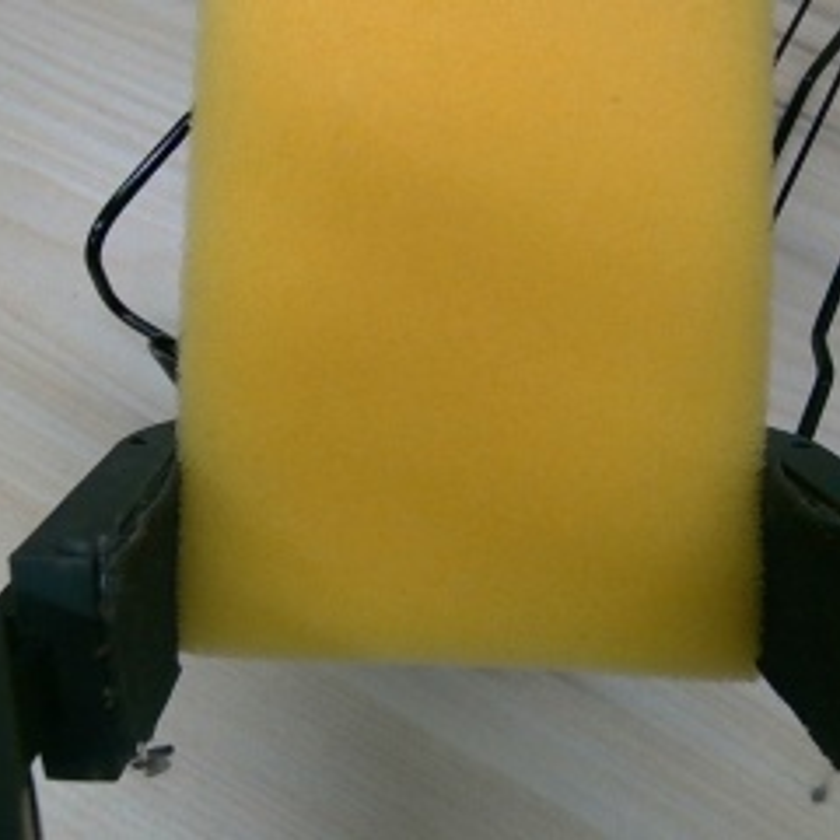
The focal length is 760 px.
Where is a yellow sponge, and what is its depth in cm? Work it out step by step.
Pixel: (477, 327)
Opposite edges: (183, 322), (763, 338)
Span in the image = √((763 - 183)² + (338 - 322)²) = 580 px
True span ≈ 6.5 cm
Distance from the camera = focal length × true span / span in the image = 760 × 6.5 / 580 = 8.5 cm
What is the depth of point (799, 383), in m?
0.215
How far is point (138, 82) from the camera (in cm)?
24.2
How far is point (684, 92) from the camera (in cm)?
8.3
